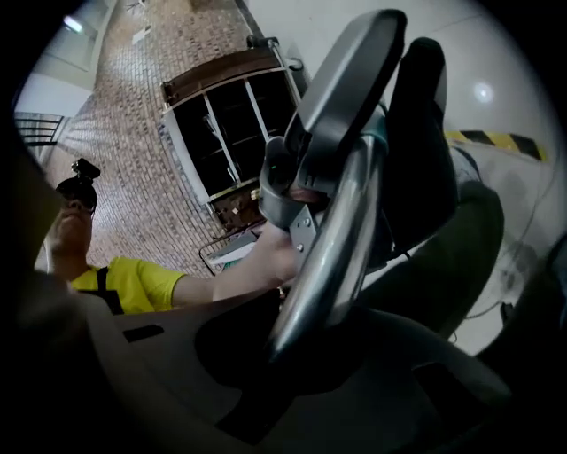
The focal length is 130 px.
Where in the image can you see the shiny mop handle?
[341, 235]

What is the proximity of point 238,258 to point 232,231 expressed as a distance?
0.26 m

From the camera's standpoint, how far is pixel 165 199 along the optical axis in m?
1.12

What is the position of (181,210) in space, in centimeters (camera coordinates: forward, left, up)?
(120.2, 109.3, 15.0)

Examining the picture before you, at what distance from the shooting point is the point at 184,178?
3.646ft

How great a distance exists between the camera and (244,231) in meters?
1.17

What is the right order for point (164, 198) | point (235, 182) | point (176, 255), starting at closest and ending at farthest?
point (235, 182) < point (164, 198) < point (176, 255)

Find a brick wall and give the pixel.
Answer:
(145, 186)

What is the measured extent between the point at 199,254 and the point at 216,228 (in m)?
0.33

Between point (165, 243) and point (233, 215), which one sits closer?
point (233, 215)

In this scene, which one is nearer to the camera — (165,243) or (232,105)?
(232,105)

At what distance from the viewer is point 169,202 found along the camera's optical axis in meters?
1.14

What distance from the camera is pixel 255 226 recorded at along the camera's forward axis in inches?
43.55

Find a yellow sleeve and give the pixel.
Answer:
(124,279)

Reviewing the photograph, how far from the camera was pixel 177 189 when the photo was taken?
1125 millimetres

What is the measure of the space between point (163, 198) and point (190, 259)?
0.77 m

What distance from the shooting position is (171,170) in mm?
1048

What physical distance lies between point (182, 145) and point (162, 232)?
1.10m

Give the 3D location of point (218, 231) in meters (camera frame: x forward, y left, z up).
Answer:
(1.376, 0.727, -0.077)

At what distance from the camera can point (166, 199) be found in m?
1.12
